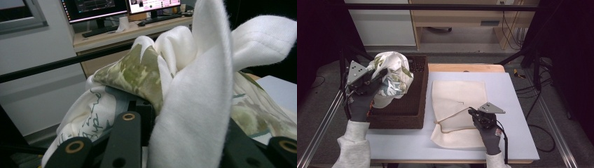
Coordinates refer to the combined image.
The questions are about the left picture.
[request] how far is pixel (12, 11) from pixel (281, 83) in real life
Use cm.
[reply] 151.1 centimeters.
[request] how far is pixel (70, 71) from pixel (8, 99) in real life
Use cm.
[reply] 49.0 centimeters.
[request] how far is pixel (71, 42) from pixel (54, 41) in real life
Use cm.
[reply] 11.1 centimeters.
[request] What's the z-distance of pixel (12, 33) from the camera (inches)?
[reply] 39.4 inches.
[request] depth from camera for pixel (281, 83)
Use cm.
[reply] 56.8 centimeters.
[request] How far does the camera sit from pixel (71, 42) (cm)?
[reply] 115.3 centimeters.
